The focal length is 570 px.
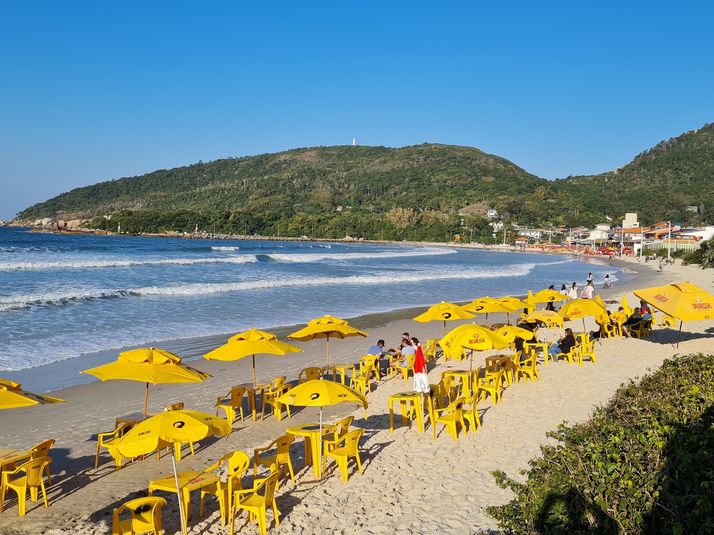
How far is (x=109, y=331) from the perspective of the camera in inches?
646

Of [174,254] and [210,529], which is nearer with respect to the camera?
[210,529]

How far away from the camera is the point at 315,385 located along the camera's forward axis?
6.89m

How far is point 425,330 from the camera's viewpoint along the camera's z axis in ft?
57.5

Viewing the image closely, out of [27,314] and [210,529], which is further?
[27,314]

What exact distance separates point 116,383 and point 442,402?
6503 millimetres

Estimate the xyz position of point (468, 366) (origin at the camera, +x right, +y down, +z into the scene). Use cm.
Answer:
(252, 224, 1275)

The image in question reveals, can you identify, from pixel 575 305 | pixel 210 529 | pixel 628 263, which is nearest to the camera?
pixel 210 529

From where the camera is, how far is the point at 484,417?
29.1 feet

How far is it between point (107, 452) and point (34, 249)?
60668mm

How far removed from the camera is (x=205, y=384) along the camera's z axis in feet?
36.8

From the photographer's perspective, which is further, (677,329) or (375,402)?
(677,329)

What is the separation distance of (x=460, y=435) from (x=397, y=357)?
404 cm

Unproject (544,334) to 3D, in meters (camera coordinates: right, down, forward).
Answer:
(5.31, 1.91, 15.99)

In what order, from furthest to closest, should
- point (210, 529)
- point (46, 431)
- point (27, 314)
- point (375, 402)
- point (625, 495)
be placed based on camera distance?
point (27, 314) > point (375, 402) > point (46, 431) > point (210, 529) > point (625, 495)

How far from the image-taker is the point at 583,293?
20990 mm

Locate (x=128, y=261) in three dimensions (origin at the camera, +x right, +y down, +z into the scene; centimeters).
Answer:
(-1877, -50, 4643)

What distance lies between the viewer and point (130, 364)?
7.47 meters

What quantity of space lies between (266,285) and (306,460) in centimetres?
2360

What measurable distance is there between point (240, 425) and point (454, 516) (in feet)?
13.9

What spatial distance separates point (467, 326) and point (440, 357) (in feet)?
14.8

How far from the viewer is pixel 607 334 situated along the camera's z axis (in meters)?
14.8

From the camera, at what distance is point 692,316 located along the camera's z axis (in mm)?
11781
